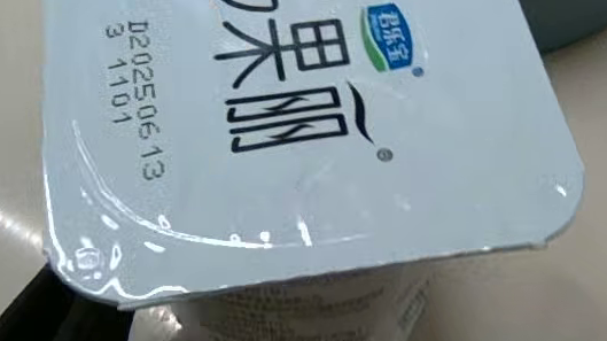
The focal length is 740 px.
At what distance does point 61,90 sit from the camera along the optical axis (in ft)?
0.32

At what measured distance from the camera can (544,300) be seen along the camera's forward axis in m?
0.15

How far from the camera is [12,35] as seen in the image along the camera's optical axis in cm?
20.2

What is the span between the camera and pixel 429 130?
0.281ft

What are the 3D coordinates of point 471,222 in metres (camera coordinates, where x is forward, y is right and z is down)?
(0.079, 0.018, 0.006)

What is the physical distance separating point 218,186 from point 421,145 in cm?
2.4

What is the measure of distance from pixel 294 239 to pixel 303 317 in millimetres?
30

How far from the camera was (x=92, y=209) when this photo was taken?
88 millimetres

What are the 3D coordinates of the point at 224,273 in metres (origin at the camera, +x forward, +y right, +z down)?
(0.083, -0.009, 0.011)

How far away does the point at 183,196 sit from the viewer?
0.09m

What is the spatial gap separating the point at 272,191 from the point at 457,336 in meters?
0.08

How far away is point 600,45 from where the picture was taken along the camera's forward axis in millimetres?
192

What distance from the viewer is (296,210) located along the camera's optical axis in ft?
0.28

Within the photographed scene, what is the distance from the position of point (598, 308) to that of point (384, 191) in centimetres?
8.9

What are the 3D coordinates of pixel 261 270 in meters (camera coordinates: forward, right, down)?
(0.082, -0.005, 0.011)

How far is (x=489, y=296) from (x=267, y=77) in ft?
0.27

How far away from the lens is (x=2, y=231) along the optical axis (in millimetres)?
168

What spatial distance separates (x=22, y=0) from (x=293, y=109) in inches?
5.66
